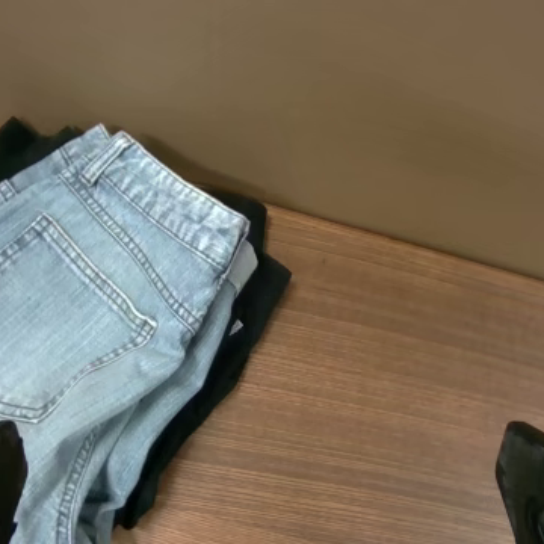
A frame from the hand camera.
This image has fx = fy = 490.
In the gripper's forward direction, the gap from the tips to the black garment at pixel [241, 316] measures 28.5 cm.
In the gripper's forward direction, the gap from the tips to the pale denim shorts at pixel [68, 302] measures 25.3 cm.
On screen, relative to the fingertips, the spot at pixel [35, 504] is lower.
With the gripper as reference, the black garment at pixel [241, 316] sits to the left.
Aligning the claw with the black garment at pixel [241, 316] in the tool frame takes 2.0 cm to the left and 14.3 cm down.
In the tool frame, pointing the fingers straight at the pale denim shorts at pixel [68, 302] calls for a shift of 14.9 cm to the left and 11.2 cm down.
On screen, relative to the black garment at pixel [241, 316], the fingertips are lower.
